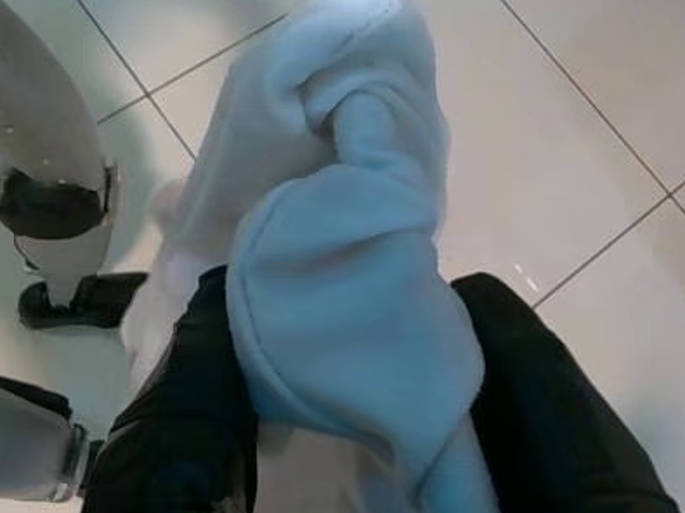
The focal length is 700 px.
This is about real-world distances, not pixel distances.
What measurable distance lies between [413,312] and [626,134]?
1076 millimetres

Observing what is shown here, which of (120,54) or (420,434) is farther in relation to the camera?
(120,54)

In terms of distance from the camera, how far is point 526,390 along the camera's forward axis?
7.0 cm

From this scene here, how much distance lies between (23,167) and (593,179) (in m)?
0.801

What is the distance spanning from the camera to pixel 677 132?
1063 mm

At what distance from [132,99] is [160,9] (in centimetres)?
14.8

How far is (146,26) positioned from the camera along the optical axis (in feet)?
3.222

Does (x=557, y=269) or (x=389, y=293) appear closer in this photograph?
(x=389, y=293)

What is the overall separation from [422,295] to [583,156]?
1028mm

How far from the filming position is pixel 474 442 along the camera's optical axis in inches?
2.77

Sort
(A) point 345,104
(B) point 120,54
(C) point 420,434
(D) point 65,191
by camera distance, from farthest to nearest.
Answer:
1. (B) point 120,54
2. (D) point 65,191
3. (A) point 345,104
4. (C) point 420,434

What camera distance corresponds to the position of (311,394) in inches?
2.82

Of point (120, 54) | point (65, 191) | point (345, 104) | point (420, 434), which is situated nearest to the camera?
point (420, 434)

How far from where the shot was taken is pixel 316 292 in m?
0.072

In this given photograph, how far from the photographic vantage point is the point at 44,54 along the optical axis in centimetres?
43.0

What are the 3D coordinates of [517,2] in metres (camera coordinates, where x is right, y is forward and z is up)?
(0.266, 1.070, 0.389)

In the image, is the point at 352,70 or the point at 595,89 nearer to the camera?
the point at 352,70

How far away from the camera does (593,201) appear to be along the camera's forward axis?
1020 millimetres

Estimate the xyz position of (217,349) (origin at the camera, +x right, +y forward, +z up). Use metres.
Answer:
(-0.013, 0.075, -0.010)

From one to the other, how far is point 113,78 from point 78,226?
46.6 cm

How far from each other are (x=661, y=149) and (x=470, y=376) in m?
1.097

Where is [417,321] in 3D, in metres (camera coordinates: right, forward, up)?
(0.007, 0.072, -0.006)

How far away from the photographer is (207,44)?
999 millimetres
